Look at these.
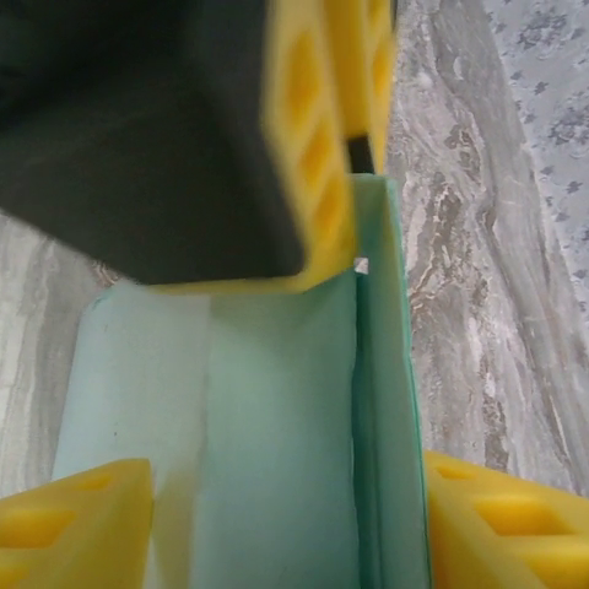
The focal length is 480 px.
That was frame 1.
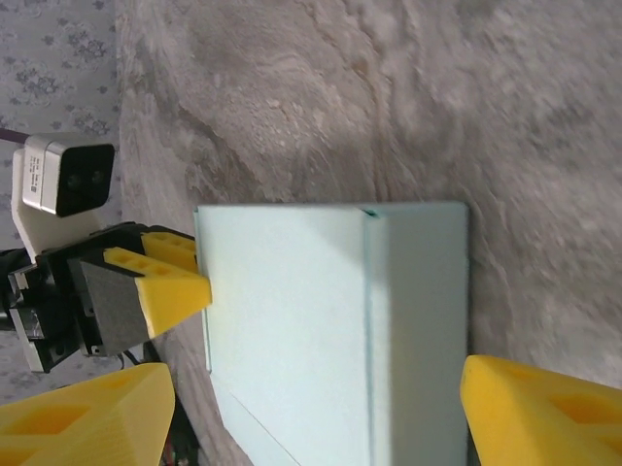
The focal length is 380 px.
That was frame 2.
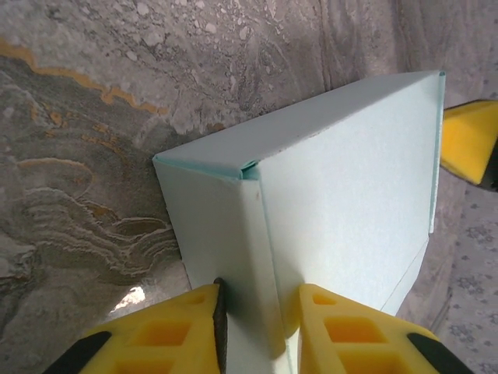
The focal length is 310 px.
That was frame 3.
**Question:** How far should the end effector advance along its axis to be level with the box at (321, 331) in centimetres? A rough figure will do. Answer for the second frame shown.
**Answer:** 3

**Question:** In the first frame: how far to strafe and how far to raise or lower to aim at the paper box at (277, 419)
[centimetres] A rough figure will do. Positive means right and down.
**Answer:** 0, -1

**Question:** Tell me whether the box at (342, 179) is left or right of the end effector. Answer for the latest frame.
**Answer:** right

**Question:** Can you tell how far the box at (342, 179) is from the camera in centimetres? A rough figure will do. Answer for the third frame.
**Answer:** 10

